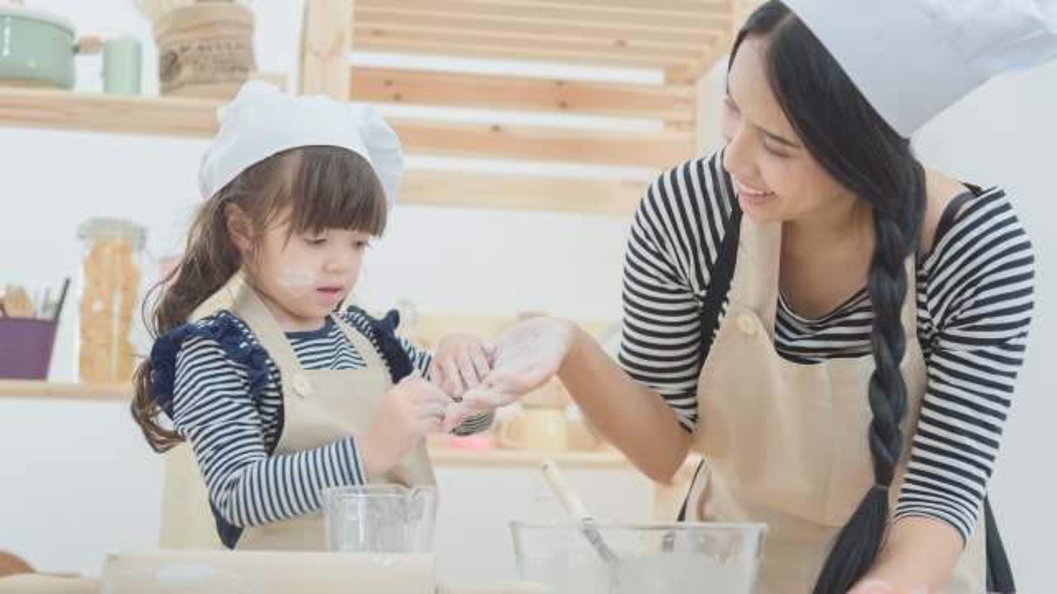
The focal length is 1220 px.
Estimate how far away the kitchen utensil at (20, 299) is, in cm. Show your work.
Opposite edges: (0, 304), (35, 304)
True span ≈ 5.6 cm
Span in the image = 35 - 0 = 35 px
Distance from the camera = focal length × true span / span in the image = 1220 × 5.6 / 35 = 195.2 cm
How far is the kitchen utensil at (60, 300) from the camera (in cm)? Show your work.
Opposite edges: (68, 276), (53, 321)
True span ≈ 7.6 cm
Span in the image = √((68 - 53)² + (321 - 276)²) = 47 px
Distance from the camera = focal length × true span / span in the image = 1220 × 7.6 / 47 = 197.3 cm
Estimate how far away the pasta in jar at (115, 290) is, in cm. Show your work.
Opposite edges: (111, 218), (111, 382)
True span ≈ 26.7 cm
Span in the image = 382 - 218 = 164 px
Distance from the camera = focal length × true span / span in the image = 1220 × 26.7 / 164 = 198.6 cm
